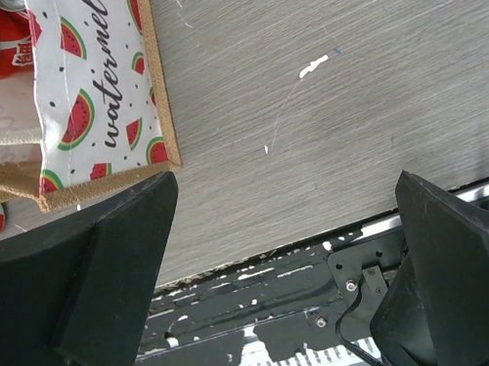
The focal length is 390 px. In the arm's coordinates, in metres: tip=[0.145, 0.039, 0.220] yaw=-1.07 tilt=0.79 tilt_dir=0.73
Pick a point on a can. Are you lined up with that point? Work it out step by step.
Can: at (13, 59)
Spot straight below the gripper: (340, 131)
Error right in the picture ≈ -0.263 m
Error up in the picture ≈ 0.064 m
Picture right, in the arm's axes = (cos(yaw), sin(yaw)) = (cos(-1.07), sin(-1.07)) = (0.480, -0.877)
Picture up, in the arm's axes = (-sin(yaw), cos(yaw)) = (0.877, 0.480)
Move = error right · picture right + error up · picture up = -0.263 · (0.480, -0.877) + 0.064 · (0.877, 0.480) = (-0.070, 0.261) m
New position = tip + move = (0.145, 0.039) + (-0.070, 0.261) = (0.075, 0.300) m
Distance to move = √((-0.070)² + 0.261²) = 0.270 m
Lined up (within 0.02 m)? 0.270 ≥ 0.02, so no
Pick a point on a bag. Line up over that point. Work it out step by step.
Bag: at (97, 121)
Spot straight below the gripper: (340, 131)
Error right in the picture ≈ -0.179 m
Error up in the picture ≈ 0.013 m
Picture right, in the arm's axes = (cos(yaw), sin(yaw)) = (cos(-1.07), sin(-1.07)) = (0.480, -0.877)
Picture up, in the arm's axes = (-sin(yaw), cos(yaw)) = (0.877, 0.480)
Move = error right · picture right + error up · picture up = -0.179 · (0.480, -0.877) + 0.013 · (0.877, 0.480) = (-0.075, 0.163) m
New position = tip + move = (0.145, 0.039) + (-0.075, 0.163) = (0.070, 0.202) m
Distance to move = √((-0.075)² + 0.163²) = 0.179 m
Lined up already (within 0.02 m)? 0.179 ≥ 0.02, so no
